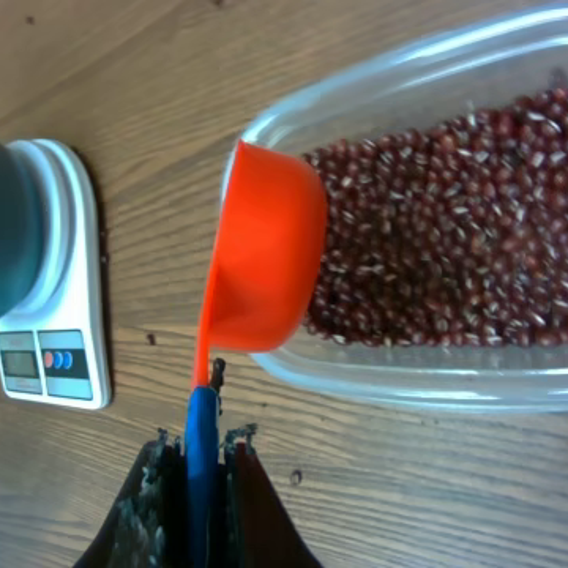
Estimate how much forward motion is left before the fingertips come level with the scale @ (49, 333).
Answer: 28.9 cm in the pointing direction.
Looking at the image, is the scale situated on the gripper's left or right?
Answer: Going by the photo, left.
